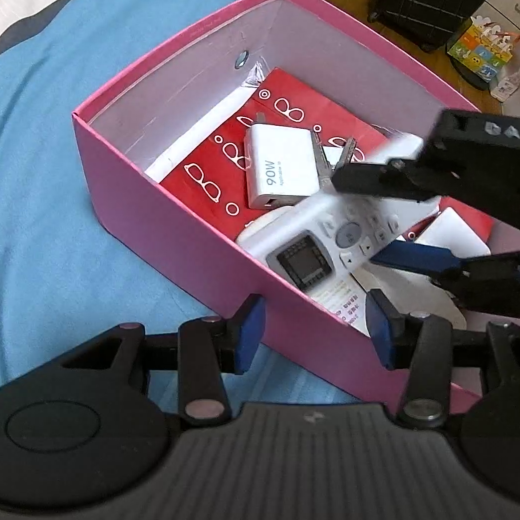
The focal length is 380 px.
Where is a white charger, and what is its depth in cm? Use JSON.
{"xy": [270, 166], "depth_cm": 24.7}
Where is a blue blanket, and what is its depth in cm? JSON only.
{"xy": [8, 156], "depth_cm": 20.6}
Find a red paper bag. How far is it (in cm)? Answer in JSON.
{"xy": [202, 178], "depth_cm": 24.5}
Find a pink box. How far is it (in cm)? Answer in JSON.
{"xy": [187, 226], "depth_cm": 14.5}
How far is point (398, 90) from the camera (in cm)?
27.5
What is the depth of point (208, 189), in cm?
24.3
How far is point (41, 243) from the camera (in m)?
0.198
